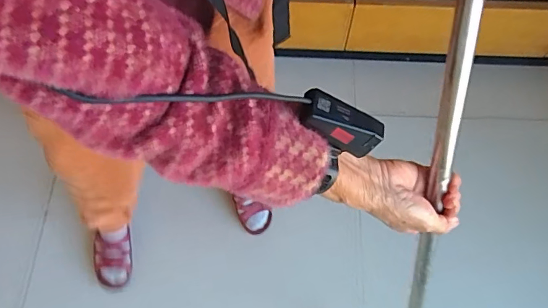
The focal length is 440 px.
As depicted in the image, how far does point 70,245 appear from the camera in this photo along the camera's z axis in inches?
43.17

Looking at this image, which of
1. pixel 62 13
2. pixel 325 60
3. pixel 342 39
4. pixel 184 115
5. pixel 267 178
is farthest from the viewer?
pixel 325 60

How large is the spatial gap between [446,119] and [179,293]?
944mm

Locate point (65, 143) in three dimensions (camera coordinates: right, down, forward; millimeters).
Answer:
(-294, -14, 620)

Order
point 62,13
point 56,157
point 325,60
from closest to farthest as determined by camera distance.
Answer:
point 62,13 < point 56,157 < point 325,60

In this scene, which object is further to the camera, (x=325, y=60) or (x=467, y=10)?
(x=325, y=60)

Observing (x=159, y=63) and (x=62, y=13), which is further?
(x=159, y=63)

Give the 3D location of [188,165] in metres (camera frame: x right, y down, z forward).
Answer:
(-0.060, 0.008, 0.308)

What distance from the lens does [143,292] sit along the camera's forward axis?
1135 mm

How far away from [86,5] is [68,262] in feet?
3.330

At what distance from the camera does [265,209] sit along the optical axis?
1.091 metres

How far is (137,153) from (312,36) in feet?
3.127

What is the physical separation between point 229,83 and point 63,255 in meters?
0.946

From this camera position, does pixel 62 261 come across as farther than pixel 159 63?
Yes

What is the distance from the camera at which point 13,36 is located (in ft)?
0.666

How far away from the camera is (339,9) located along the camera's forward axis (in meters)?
1.081

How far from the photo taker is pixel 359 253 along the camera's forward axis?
3.619ft

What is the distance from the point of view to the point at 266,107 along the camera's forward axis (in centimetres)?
34.0

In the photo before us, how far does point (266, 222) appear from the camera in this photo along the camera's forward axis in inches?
43.45

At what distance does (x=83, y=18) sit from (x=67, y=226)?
1.023 metres

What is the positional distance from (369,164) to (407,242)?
2.352 feet

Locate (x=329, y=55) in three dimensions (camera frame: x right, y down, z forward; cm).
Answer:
(16.8, -30.0, 133.6)

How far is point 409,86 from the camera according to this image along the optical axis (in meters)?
1.303
